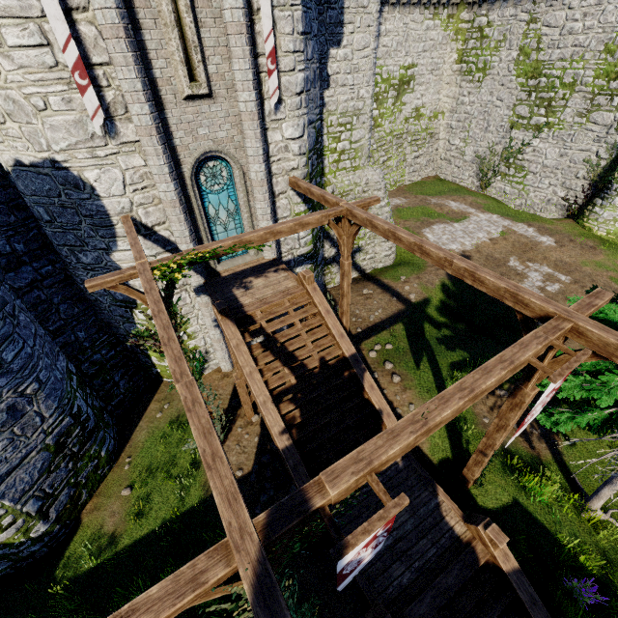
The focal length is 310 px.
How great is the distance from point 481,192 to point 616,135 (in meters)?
9.43

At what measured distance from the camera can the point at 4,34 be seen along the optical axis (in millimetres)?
6605

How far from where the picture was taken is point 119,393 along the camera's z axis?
13.0 meters

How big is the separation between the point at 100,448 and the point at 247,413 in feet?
16.7

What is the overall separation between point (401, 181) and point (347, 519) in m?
28.4

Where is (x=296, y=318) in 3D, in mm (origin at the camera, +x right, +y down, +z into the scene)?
(-386, 294, 9891)

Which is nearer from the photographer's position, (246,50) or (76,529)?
(246,50)

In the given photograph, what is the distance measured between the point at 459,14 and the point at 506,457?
104 ft

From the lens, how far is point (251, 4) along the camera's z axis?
831 cm

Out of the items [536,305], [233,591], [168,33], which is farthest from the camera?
[168,33]

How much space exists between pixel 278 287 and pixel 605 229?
23.4 metres

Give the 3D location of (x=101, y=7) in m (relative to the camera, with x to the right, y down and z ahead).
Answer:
(-4.45, -6.48, 6.63)

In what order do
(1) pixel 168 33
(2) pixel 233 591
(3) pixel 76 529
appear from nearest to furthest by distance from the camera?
(2) pixel 233 591 → (1) pixel 168 33 → (3) pixel 76 529

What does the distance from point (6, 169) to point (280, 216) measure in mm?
8369

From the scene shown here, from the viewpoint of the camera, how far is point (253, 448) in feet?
38.1

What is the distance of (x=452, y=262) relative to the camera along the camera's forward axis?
654 centimetres

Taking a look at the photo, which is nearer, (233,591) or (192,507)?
(233,591)

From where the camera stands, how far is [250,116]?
30.2 ft

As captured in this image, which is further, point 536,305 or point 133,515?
point 133,515

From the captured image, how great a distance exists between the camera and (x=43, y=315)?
10797mm

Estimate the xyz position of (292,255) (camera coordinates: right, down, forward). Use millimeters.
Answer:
(-737, -2336, 13469)

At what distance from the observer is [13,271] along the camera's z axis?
10.2 m

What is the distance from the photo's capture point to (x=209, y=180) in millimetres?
10234
